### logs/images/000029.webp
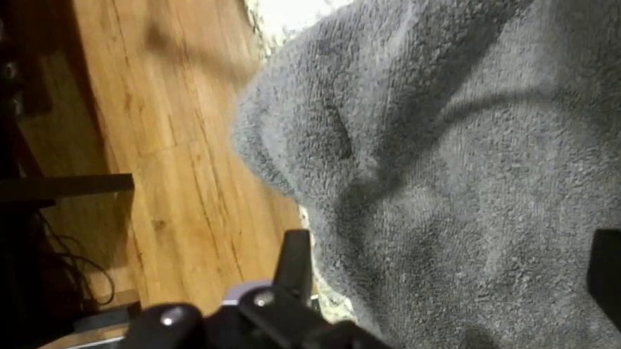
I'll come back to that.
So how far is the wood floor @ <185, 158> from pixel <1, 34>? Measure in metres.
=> 0.55
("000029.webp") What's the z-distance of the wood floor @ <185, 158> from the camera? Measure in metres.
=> 1.30
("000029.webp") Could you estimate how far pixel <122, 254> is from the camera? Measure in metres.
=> 1.34
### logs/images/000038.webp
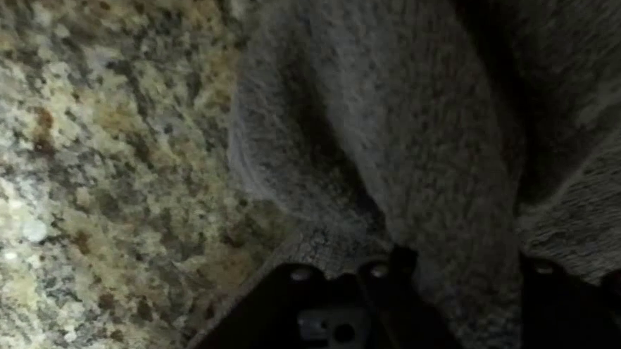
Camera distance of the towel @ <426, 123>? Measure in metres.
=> 0.12
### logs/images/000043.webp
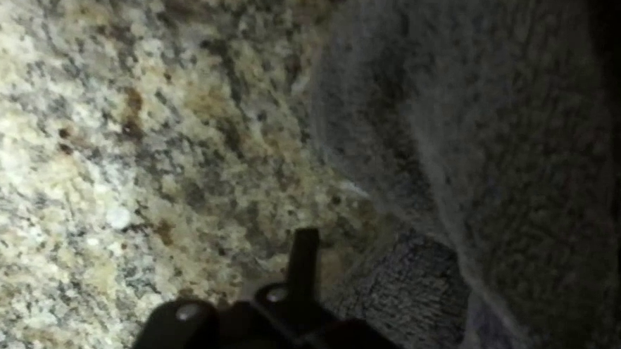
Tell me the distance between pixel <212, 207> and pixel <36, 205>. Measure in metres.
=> 0.07
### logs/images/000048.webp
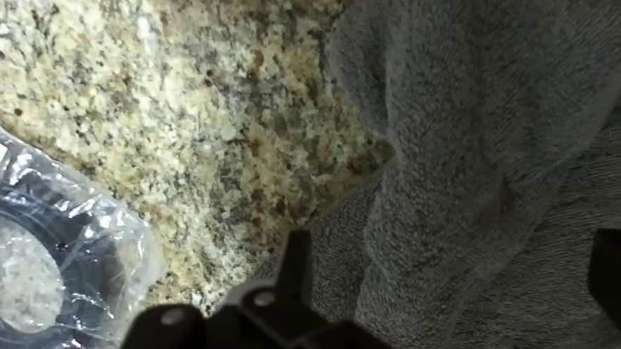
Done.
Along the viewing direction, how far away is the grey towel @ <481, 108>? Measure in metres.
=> 0.22
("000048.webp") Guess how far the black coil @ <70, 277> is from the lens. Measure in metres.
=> 0.32
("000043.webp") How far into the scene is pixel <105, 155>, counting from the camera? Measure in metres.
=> 0.20
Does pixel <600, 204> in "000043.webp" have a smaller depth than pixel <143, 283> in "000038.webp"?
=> yes
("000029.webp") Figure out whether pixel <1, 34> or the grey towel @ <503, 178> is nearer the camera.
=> grey towel @ <503, 178>
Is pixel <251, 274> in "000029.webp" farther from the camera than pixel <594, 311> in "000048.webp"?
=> yes
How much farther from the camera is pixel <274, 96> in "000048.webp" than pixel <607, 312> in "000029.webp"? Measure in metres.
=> 0.16
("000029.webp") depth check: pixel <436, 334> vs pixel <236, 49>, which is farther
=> pixel <236, 49>
